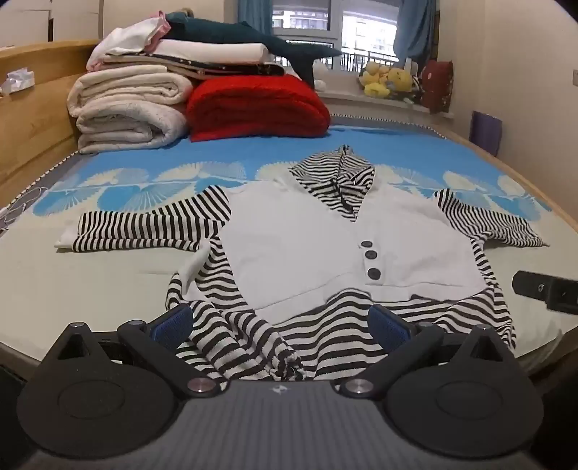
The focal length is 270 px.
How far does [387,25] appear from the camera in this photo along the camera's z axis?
1.925 meters

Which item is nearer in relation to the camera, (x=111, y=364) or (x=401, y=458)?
(x=401, y=458)

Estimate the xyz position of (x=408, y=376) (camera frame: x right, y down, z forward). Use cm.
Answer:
(3.4, 3.6, 6.0)

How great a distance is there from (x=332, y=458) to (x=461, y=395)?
3.7cm

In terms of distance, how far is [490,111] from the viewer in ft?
3.773

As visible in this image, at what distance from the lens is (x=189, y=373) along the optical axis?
2.52 inches

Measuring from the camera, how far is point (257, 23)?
1970mm

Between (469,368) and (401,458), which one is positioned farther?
(469,368)

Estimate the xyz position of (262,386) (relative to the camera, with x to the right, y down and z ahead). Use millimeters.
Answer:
(-5, 36, 61)

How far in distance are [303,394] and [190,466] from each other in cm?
3.2

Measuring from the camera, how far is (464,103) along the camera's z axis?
1.333m

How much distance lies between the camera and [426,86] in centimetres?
145.1

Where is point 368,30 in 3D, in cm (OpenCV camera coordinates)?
(86.4, -215.6, 200.1)

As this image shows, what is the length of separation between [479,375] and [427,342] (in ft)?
0.084

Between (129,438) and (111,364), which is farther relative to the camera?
(111,364)

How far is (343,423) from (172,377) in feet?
0.146

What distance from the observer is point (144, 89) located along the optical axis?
25.48 inches

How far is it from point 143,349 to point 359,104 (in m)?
1.802

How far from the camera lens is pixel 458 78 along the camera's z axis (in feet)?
4.232

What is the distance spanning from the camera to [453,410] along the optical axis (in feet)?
0.144

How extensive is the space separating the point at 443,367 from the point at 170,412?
0.235 ft
